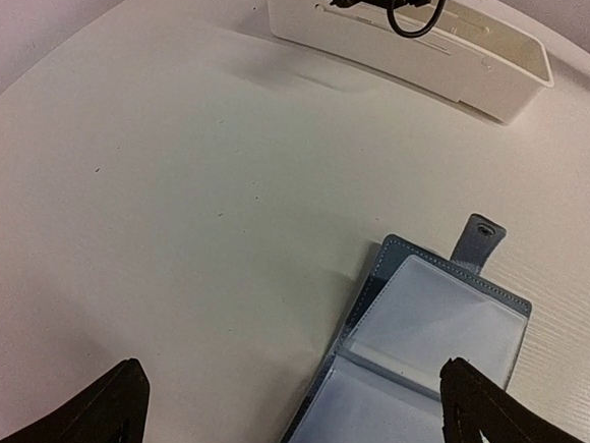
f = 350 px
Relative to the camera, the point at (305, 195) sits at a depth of 22cm.
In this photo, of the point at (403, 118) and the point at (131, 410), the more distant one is the point at (403, 118).
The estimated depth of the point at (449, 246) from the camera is 21cm.
